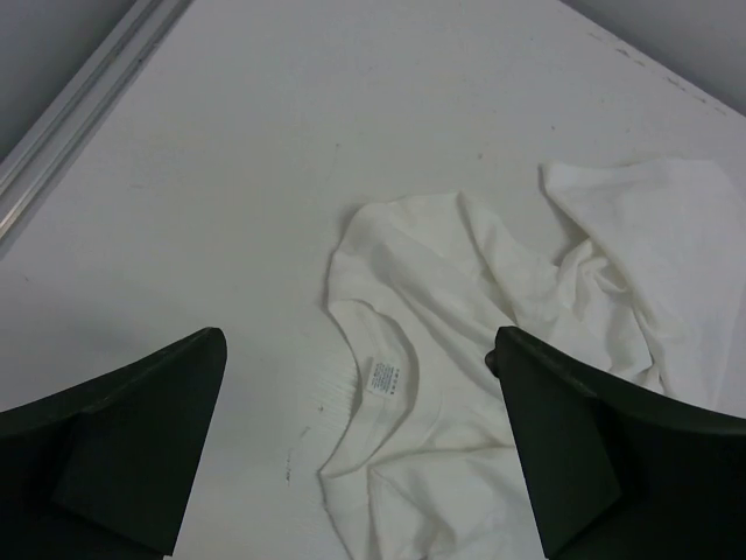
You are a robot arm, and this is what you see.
The horizontal offset in the image from the tool tip to the rail is 24.3 centimetres to the left.
In the pointing direction, the distance still to close between the jaws and the rail is 28.0 centimetres.
